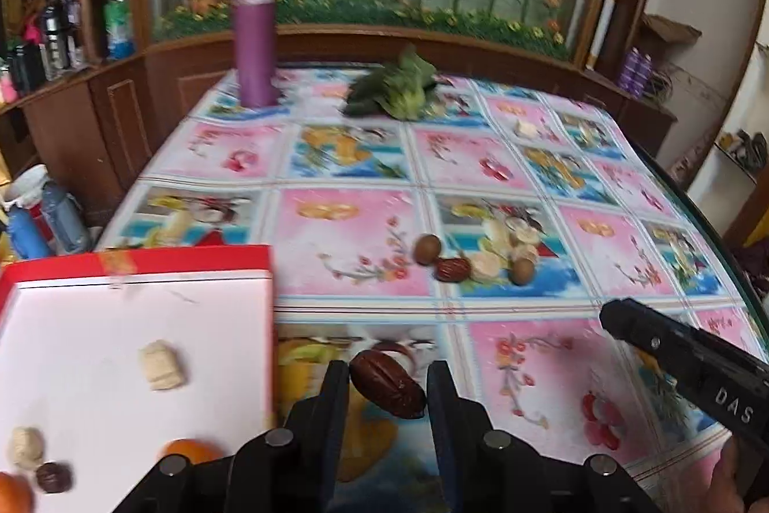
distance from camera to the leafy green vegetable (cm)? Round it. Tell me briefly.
Somewhere near 40 cm.
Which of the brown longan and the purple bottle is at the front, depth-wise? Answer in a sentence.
The brown longan is closer.
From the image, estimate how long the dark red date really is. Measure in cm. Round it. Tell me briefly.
3 cm, roughly.
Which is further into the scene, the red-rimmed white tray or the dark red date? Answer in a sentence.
The red-rimmed white tray is further away.
